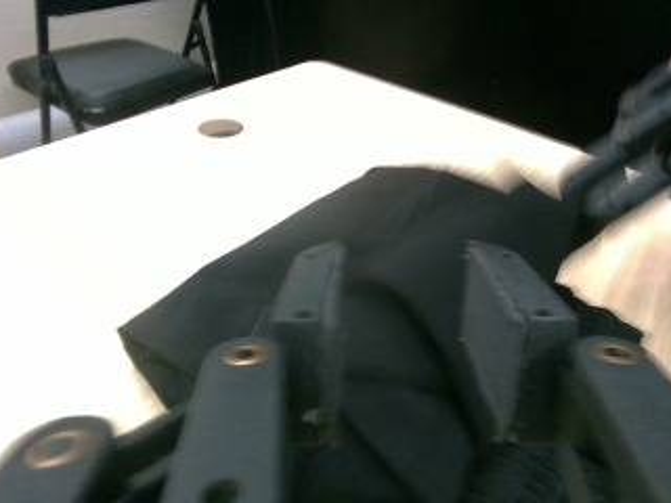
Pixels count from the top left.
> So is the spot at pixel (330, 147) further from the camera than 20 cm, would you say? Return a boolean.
True
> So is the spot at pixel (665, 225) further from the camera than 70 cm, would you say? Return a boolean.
False
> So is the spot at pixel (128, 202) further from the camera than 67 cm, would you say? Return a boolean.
False
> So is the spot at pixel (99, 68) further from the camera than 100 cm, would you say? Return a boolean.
True
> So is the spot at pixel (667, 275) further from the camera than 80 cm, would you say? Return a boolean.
False
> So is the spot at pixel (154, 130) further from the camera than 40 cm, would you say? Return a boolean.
True
